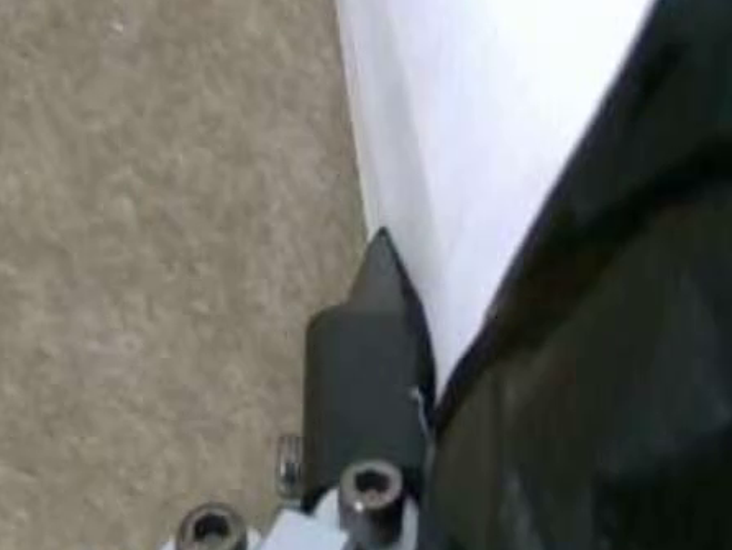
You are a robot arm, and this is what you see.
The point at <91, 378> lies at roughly 12.7 in from the camera.
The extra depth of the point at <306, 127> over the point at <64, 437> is 2.5 in.
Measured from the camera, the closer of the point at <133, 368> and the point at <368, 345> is the point at <368, 345>.
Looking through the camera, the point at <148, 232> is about 13.4 in away.
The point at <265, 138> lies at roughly 14.5 in from the camera.
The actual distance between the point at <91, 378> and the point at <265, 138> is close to 4.4 in.
